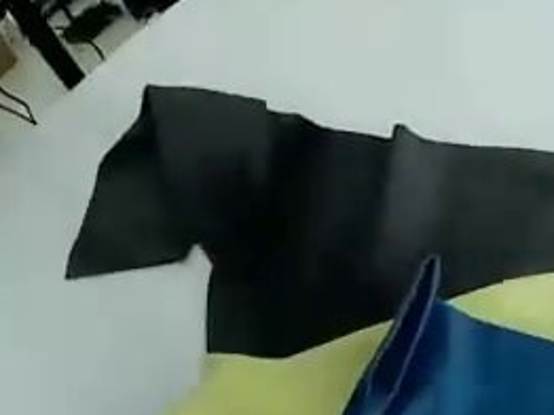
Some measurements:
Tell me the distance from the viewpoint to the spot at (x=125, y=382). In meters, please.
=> 0.186
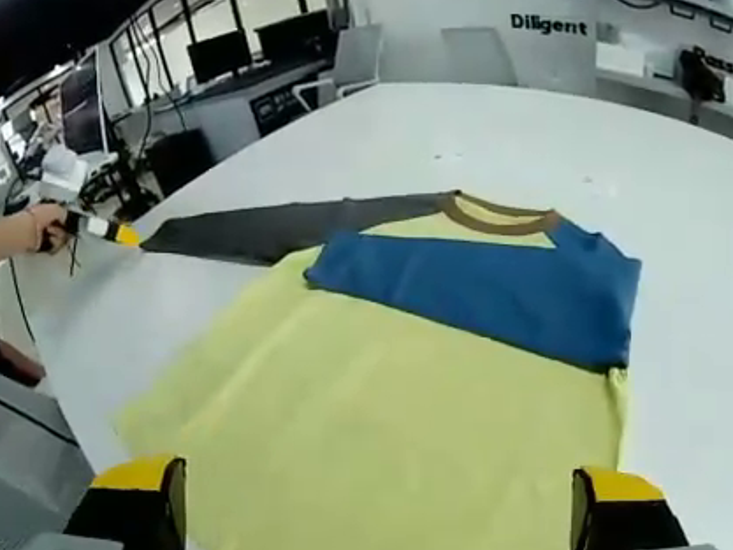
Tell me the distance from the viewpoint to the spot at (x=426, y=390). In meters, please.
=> 0.248
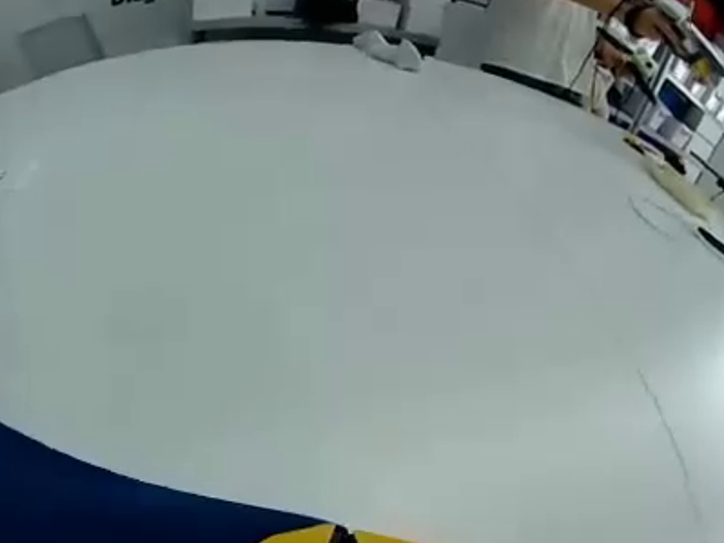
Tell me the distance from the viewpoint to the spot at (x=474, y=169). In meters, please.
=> 0.340
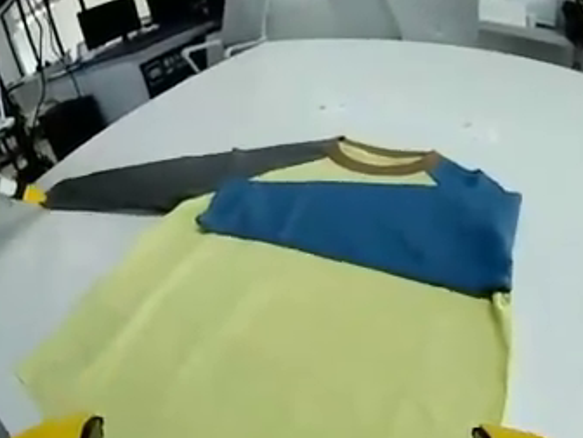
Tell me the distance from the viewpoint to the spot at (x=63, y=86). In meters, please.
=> 2.331
